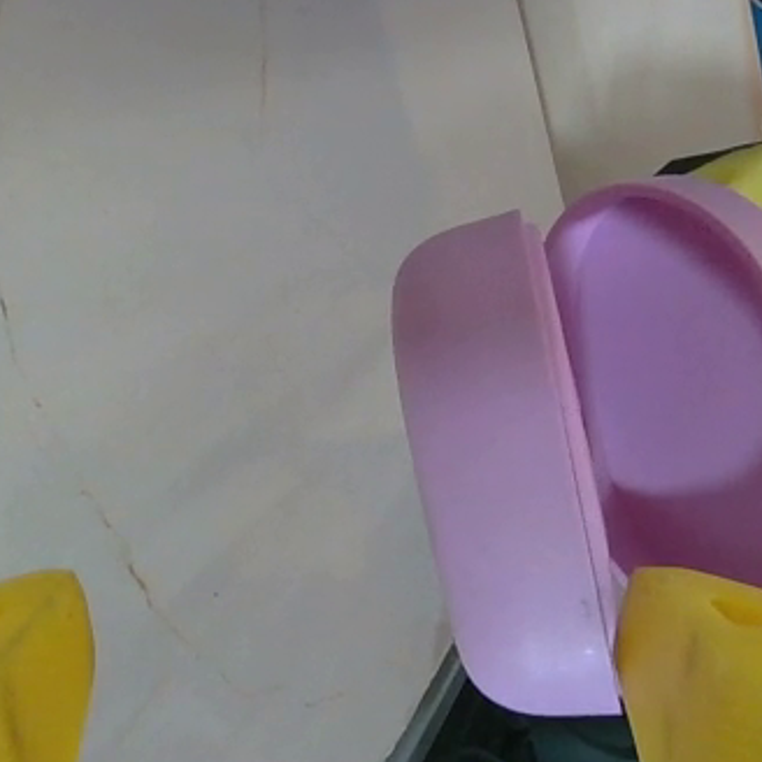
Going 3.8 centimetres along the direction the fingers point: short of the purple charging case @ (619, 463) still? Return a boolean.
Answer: false
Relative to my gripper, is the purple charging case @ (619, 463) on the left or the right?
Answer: right
